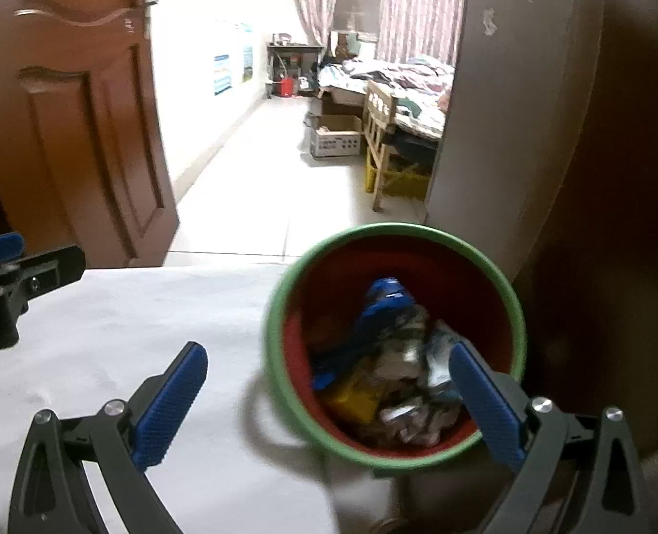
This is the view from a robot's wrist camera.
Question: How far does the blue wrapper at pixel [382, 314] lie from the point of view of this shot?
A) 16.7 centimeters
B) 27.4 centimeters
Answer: B)

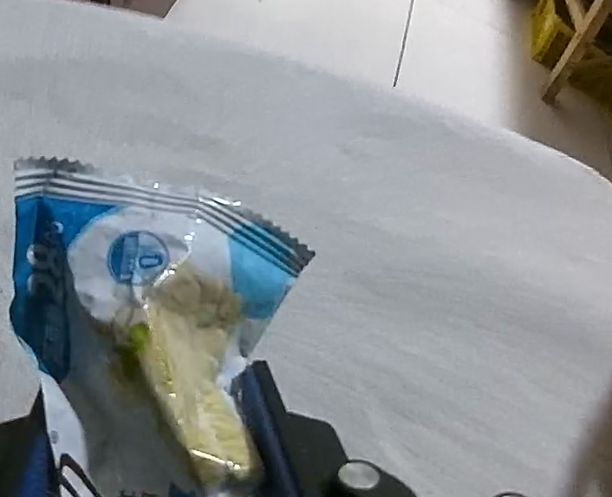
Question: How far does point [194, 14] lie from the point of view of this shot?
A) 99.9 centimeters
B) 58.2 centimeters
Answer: A)

